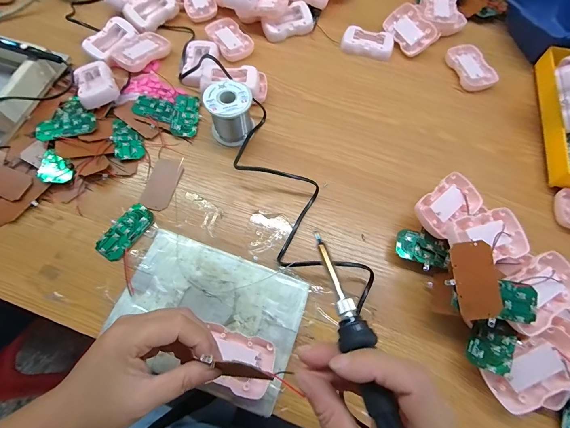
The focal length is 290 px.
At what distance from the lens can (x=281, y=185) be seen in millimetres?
393

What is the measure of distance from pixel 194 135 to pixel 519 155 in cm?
47.6

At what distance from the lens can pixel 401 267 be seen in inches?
13.98

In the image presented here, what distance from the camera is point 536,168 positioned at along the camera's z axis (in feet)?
1.36

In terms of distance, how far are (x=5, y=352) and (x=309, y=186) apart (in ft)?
2.20

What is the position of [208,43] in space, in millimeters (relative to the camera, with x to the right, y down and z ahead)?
(-127, -284, 484)

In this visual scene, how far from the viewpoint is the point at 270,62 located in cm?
48.6

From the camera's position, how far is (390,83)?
0.47m

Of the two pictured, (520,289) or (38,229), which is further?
(38,229)

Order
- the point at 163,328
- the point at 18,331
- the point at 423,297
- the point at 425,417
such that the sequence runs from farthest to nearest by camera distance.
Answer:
the point at 18,331, the point at 423,297, the point at 163,328, the point at 425,417

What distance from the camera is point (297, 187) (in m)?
0.39

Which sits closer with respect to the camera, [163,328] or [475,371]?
[163,328]

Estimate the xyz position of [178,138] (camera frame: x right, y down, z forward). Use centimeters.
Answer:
(-15.6, -11.1, 42.5)

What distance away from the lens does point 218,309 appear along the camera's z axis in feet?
1.08

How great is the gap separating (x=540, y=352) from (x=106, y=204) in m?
0.52

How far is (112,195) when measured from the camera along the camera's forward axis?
1.282 ft

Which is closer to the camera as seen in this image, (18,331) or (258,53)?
(258,53)

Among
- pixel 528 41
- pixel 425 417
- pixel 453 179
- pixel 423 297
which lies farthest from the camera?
pixel 528 41

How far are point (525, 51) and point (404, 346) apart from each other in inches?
20.76

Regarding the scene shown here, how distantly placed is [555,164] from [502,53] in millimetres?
230

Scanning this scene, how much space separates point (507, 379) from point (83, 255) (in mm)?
489

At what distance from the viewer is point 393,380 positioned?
0.14 metres

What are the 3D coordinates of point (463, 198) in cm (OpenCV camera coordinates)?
(22.1, -1.9, 35.8)
